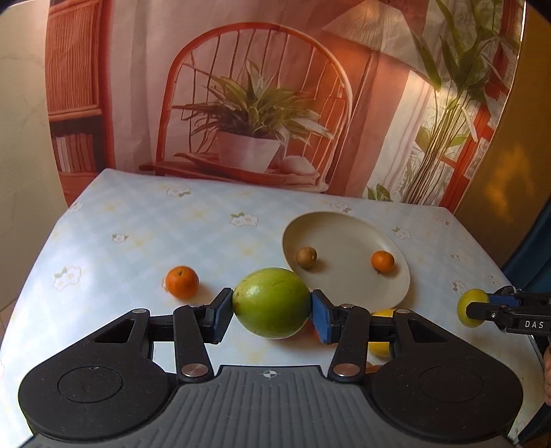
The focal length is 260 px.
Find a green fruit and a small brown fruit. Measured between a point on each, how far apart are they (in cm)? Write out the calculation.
Green fruit: pixel (271, 302), depth ≈ 12.8 cm
Small brown fruit: pixel (306, 257), depth ≈ 33.0 cm
Offset across the image ≈ 4.7 cm
Depth offset = 33.0 − 12.8 = 20.2 cm
Straight-line distance = √(offset across the image² + depth offset²) = √(4.7² + 20.2²) = 20.7 cm
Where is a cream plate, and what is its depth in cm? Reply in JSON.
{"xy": [344, 227], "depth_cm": 42.0}
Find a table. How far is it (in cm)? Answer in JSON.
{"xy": [154, 224], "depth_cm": 36.3}
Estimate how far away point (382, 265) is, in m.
0.347
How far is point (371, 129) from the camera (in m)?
0.542
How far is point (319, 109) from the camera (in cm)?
50.0
